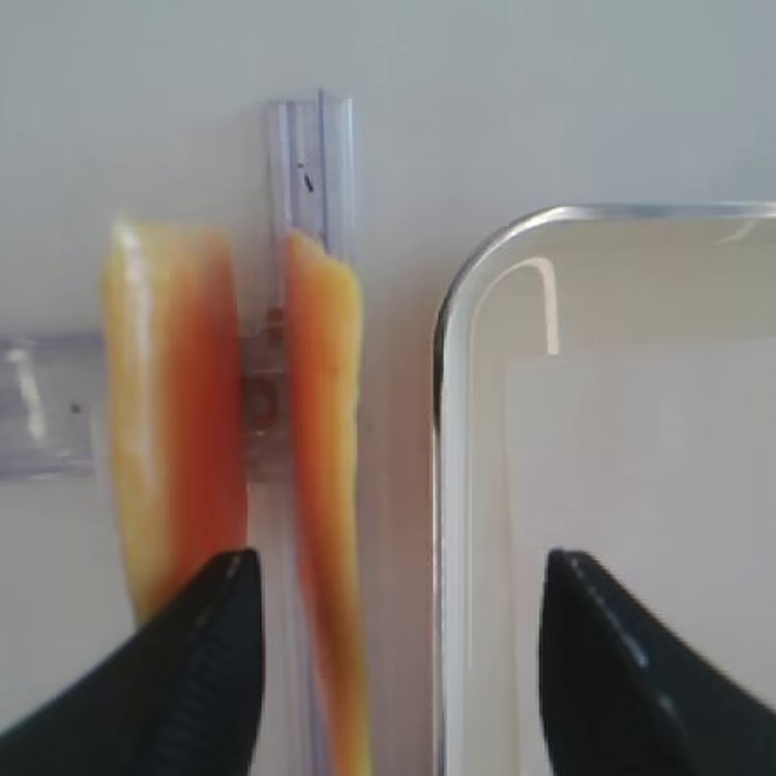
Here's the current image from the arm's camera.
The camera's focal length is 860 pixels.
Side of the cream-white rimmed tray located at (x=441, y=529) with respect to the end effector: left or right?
right

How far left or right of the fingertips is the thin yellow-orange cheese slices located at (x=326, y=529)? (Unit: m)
0.011 left

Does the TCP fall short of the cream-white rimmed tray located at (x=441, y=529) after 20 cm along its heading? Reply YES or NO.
NO

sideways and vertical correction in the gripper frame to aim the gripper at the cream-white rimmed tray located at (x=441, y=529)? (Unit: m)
0.011 right; 0.042 down

